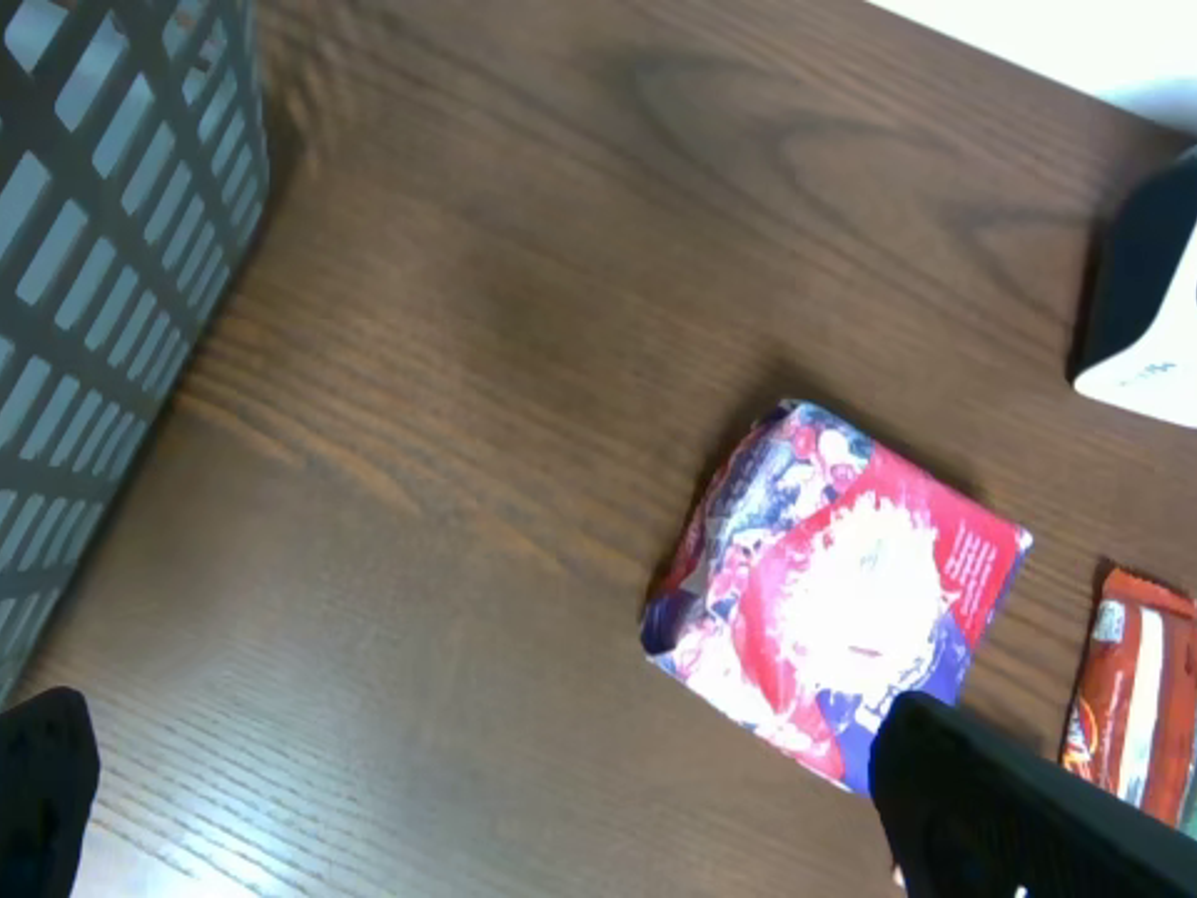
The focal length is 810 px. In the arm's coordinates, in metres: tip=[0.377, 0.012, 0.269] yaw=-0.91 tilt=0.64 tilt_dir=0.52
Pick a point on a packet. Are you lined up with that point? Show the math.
Packet: pixel (1138, 689)
Spot straight below the gripper: (413, 634)
Offset right in the image ≈ 0.333 m
Offset up in the image ≈ -0.022 m
Image right, in the arm's axes = (cos(yaw), sin(yaw)) = (cos(-0.91), sin(-0.91)) = (0.614, -0.790)
Image up, in the arm's axes = (-sin(yaw), cos(yaw)) = (0.790, 0.614)
Move = offset right × image right + offset up × image up = 0.333 × (0.614, -0.790) + (-0.022) × (0.790, 0.614) = (0.187, -0.277) m
Goal = tip + move = (0.377, 0.012) + (0.187, -0.277) = (0.564, -0.265) m
Length of the move = √(0.187² + (-0.277)²) = 0.334 m
Lined up (within 0.02 m)? 0.334 ≥ 0.02, so no
